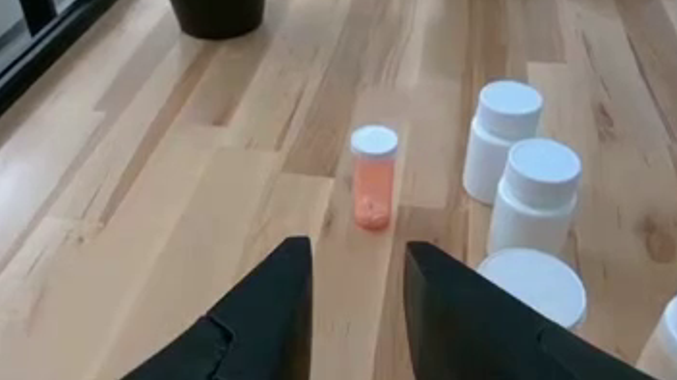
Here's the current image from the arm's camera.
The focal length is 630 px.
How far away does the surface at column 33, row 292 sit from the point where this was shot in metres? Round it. It's roughly 0.35 m from the lens.
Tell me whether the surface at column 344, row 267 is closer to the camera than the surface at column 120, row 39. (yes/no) Yes.
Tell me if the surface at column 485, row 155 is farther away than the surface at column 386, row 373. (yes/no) Yes.
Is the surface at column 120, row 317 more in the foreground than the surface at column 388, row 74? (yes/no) Yes.
